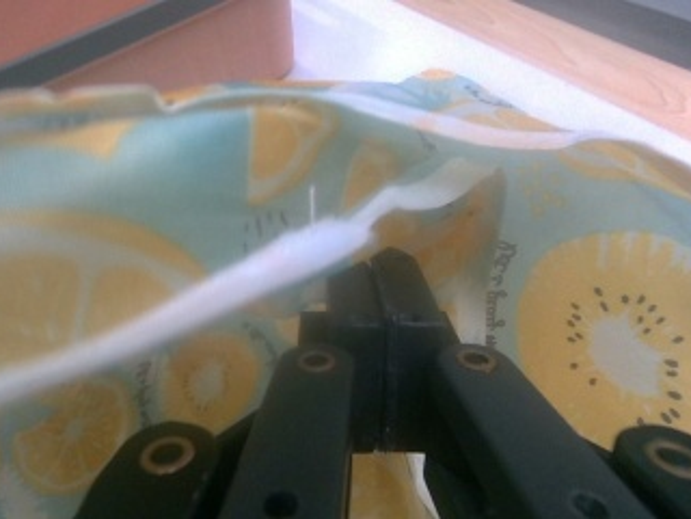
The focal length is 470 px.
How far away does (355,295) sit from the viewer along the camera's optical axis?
3.68 inches

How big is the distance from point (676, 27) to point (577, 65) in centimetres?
134.1

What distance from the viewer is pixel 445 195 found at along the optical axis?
137 millimetres

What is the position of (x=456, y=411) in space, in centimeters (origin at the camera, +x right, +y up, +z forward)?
(1.5, -2.1, 6.4)

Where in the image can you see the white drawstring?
[195, 293]

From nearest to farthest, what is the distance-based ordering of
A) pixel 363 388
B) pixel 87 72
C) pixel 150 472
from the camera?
pixel 150 472 → pixel 363 388 → pixel 87 72

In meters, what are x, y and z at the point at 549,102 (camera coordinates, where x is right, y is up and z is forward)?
(0.137, 0.105, 0.320)

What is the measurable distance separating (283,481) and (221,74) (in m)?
0.304

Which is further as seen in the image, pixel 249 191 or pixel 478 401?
pixel 249 191

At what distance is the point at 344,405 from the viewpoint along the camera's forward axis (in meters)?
0.062

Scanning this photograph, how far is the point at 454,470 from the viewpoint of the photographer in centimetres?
6.8

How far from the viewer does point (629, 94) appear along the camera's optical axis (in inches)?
13.26

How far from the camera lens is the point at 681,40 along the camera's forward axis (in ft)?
4.459

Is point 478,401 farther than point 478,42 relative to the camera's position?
No

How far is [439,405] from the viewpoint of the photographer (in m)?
0.069

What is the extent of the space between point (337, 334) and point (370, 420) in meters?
0.015

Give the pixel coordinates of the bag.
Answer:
[627, 314]

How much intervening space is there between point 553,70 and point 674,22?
1353 mm

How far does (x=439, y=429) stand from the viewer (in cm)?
7.4
